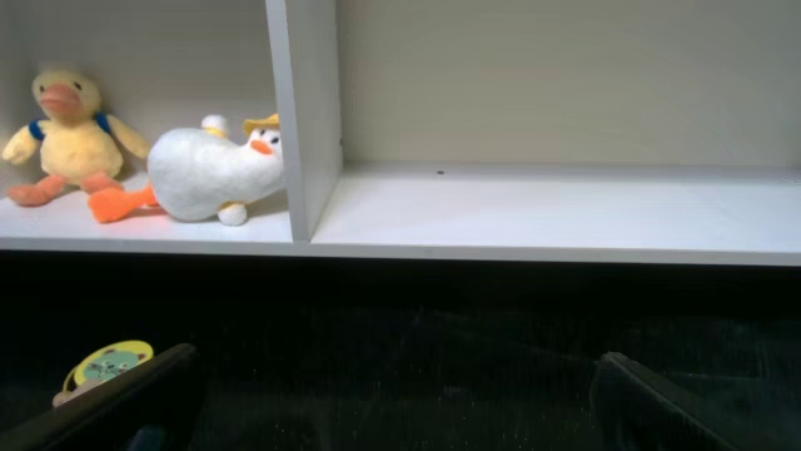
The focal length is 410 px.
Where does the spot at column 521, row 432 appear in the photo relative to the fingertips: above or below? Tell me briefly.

The spot at column 521, row 432 appears below the fingertips in the photo.

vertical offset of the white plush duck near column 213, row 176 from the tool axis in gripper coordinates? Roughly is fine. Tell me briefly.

Move the gripper 39 mm down.

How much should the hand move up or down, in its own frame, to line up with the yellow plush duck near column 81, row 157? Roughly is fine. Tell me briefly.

You'd move 47 mm down.

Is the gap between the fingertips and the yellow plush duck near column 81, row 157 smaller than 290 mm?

no

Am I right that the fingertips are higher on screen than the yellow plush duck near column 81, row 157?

No.

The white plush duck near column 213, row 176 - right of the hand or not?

no

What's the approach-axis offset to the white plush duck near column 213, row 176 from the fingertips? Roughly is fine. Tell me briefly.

221 mm forward.

